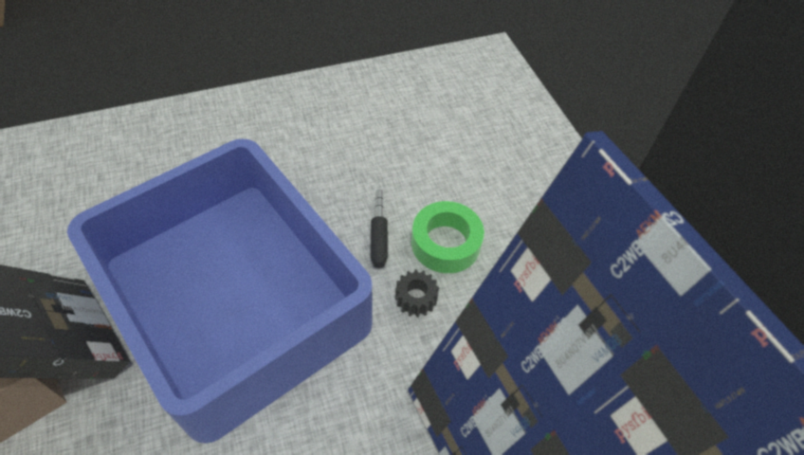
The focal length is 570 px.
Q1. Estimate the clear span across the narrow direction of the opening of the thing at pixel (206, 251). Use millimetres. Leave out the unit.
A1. 120

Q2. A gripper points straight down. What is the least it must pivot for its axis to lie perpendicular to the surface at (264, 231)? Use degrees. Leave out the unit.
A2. 0

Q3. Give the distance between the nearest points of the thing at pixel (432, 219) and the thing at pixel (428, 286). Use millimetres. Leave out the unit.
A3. 11

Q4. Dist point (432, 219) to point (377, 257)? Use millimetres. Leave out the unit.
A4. 52

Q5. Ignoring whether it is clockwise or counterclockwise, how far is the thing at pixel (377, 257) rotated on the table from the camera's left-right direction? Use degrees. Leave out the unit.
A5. 89

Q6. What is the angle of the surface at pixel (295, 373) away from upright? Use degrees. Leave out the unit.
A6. 0

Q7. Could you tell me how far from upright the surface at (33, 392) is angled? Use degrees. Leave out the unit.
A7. 0

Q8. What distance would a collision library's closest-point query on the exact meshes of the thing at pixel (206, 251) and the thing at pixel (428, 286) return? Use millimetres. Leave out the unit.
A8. 20

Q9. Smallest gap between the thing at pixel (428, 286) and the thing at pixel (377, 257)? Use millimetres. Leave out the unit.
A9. 17

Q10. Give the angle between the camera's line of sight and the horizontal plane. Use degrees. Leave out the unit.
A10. 55

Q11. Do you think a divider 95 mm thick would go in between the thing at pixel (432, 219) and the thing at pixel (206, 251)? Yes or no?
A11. no

